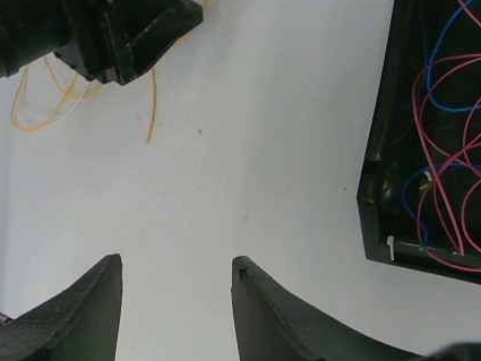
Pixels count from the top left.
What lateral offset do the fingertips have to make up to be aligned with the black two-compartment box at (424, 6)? right 12.2 centimetres
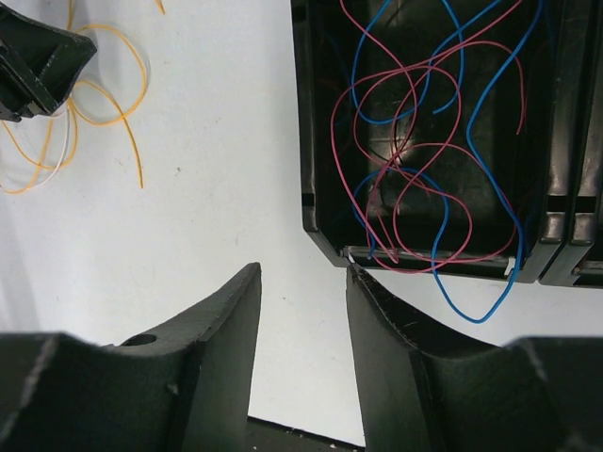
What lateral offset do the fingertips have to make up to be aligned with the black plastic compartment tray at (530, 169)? right 11.5 centimetres
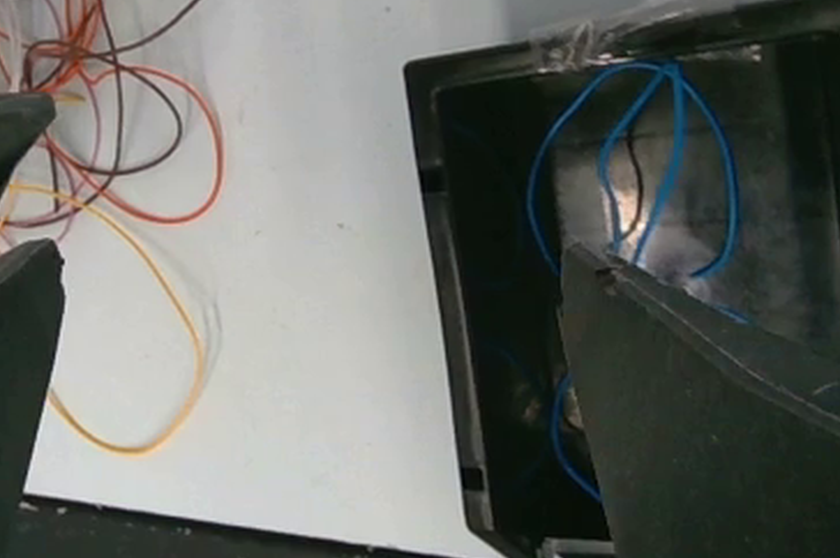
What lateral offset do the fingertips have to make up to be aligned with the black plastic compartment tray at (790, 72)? right 14.9 centimetres
